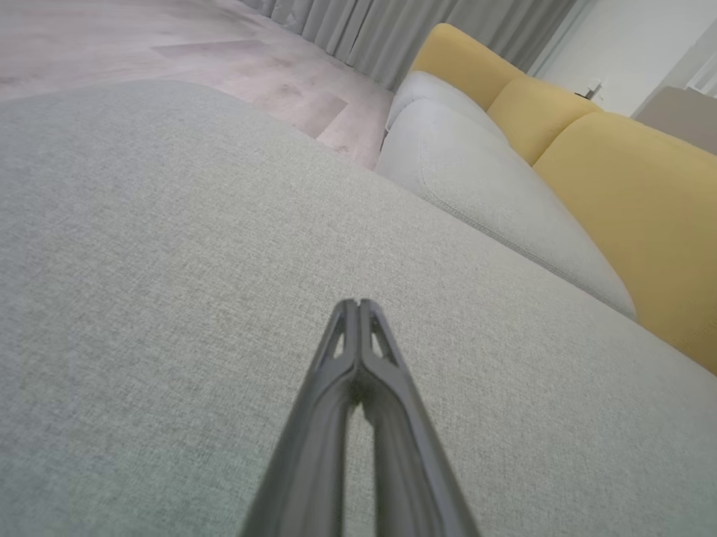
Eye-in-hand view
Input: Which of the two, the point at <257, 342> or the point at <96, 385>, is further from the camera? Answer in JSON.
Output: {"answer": "point at <257, 342>"}
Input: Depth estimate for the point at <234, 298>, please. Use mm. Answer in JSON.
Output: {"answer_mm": 192}
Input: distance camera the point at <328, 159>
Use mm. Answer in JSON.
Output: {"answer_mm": 400}
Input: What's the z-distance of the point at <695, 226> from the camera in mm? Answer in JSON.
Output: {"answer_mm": 762}
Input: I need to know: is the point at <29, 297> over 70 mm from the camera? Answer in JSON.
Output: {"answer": true}
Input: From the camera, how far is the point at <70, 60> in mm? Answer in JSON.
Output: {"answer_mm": 1052}
